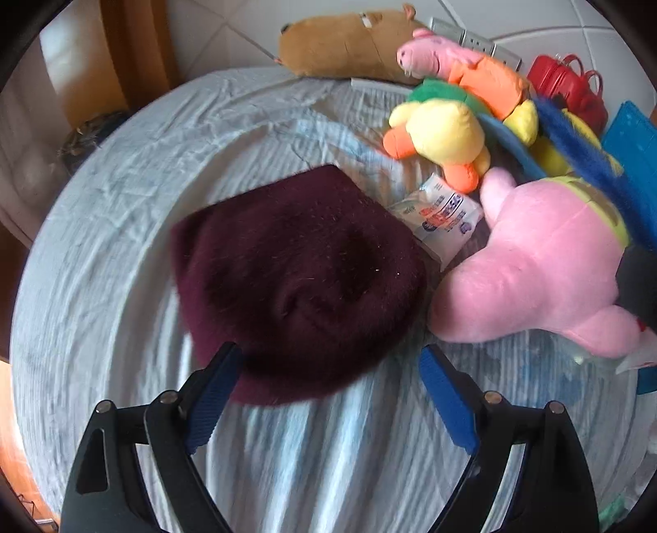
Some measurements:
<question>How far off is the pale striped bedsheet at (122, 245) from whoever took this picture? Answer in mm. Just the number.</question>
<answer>194</answer>
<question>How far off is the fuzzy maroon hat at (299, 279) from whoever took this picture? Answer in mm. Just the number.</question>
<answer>147</answer>
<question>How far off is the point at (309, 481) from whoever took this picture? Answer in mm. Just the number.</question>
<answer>128</answer>
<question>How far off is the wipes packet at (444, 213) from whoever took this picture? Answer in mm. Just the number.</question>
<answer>215</answer>
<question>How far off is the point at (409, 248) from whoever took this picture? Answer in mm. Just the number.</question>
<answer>161</answer>
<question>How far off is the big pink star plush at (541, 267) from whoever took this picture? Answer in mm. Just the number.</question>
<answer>130</answer>
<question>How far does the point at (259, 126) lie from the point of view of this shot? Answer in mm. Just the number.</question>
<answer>281</answer>
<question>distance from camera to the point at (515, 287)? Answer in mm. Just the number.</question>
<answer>134</answer>
